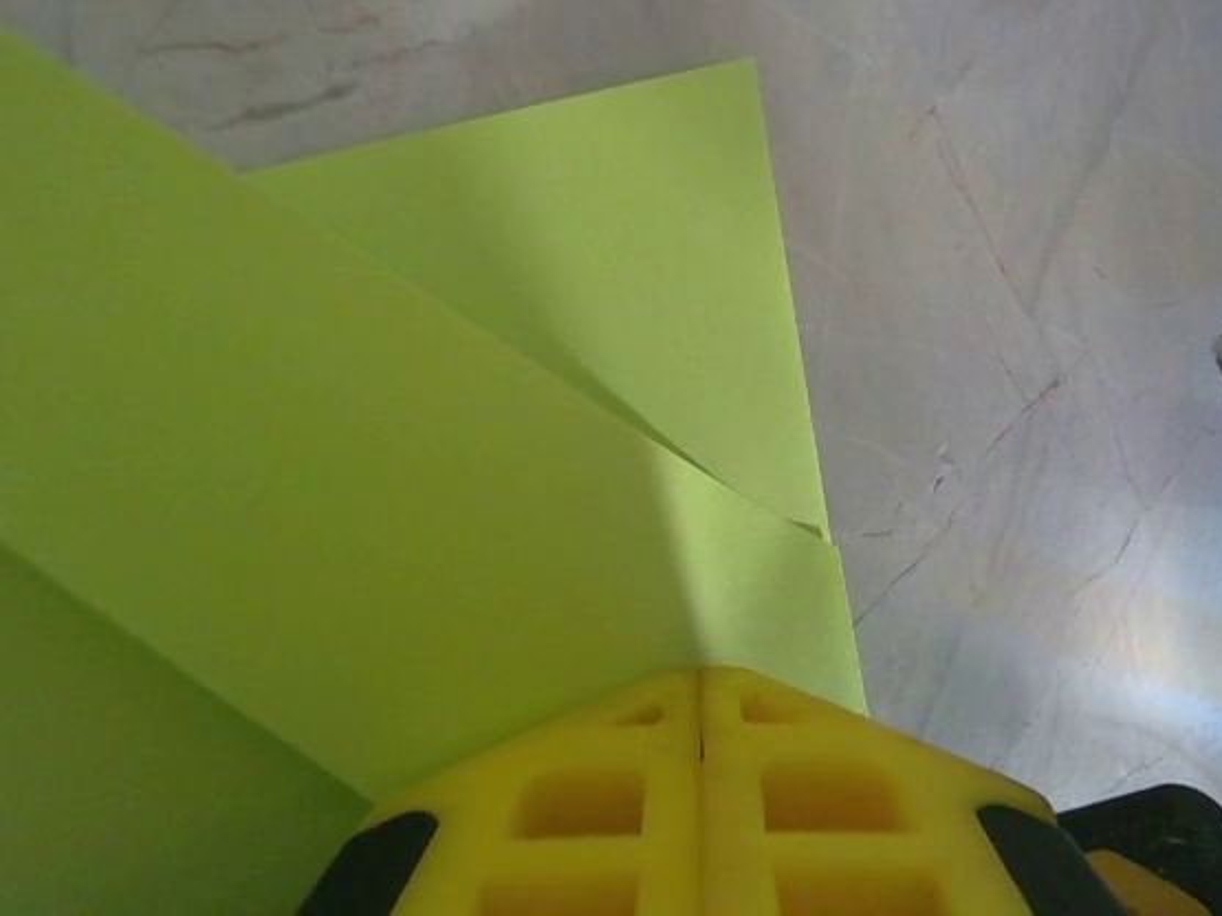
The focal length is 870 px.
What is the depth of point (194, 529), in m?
0.058
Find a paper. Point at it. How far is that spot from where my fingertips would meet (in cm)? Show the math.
Where the fingertips would meet: pixel (699, 717), depth ≈ 9.3 cm
Paper: pixel (271, 459), depth ≈ 6.0 cm
Forward = object depth - fingertip depth = 6.0 - 9.3 = -3.3 cm
Right of the fingertips ≈ -3.0 cm
Down from the fingertips ≈ -3.0 cm
Distance = sqrt(forward^2 + right^2 + down^2) = sqrt((-3.3)^2 + (-3.0)^2 + (-3.0)^2) = 5.4 cm
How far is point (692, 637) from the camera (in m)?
0.090
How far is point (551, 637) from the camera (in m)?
0.077
